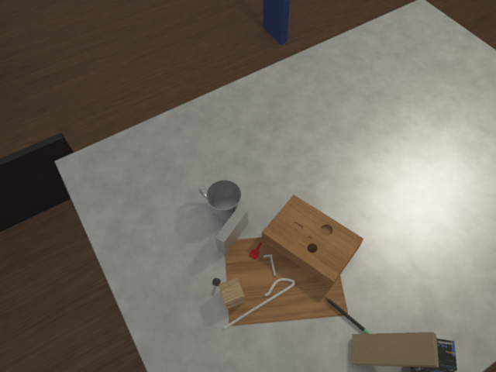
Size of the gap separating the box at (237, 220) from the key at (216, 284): 7 cm
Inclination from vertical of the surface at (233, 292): 90°
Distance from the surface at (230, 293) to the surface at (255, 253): 14 cm
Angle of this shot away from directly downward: 32°
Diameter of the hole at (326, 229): 3 cm
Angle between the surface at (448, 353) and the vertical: 90°
